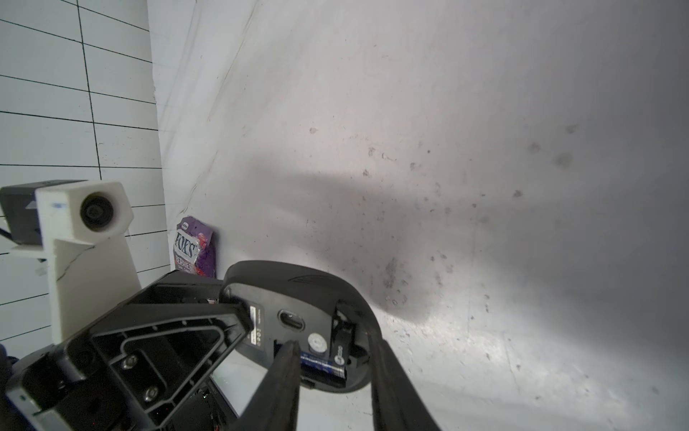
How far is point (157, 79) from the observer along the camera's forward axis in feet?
1.556

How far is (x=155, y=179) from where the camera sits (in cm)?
54.9

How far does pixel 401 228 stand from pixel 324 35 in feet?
0.457

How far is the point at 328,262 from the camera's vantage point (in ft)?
0.630

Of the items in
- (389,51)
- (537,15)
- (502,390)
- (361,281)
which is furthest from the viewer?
(361,281)

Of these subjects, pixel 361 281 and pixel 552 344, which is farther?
pixel 361 281

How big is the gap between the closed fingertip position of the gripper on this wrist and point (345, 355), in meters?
0.017

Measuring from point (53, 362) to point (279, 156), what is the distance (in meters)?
0.177

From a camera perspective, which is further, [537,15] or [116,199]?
[116,199]

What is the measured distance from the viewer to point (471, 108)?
0.115 meters

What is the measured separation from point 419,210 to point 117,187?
16.7 cm

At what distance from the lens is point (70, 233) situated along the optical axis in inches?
4.25

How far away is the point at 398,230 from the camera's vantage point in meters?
0.147

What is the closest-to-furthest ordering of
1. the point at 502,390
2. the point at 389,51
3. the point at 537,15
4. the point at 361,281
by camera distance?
the point at 537,15
the point at 502,390
the point at 389,51
the point at 361,281

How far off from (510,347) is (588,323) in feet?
0.102

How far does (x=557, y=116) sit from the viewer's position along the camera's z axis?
0.312ft

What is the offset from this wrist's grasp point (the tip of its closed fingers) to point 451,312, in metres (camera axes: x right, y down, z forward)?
(0.062, -0.002, 0.035)

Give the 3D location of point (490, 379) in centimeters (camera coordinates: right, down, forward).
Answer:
(7.7, 7.6, 12.0)

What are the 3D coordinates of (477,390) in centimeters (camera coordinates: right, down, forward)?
(7.4, 8.4, 12.4)

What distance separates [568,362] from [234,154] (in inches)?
12.16

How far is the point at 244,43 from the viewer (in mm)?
248

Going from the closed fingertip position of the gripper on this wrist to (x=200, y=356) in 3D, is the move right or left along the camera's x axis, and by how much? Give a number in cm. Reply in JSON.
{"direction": "left", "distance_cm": 7.2}

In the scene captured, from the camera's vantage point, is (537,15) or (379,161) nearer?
(537,15)

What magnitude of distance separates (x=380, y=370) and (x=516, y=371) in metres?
0.079

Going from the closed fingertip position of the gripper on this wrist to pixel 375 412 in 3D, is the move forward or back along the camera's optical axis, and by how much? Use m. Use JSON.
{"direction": "back", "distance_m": 0.019}

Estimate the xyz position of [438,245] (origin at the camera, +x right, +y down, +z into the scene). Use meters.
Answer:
(0.056, 0.015, 0.132)

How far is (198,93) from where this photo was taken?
34.1 centimetres
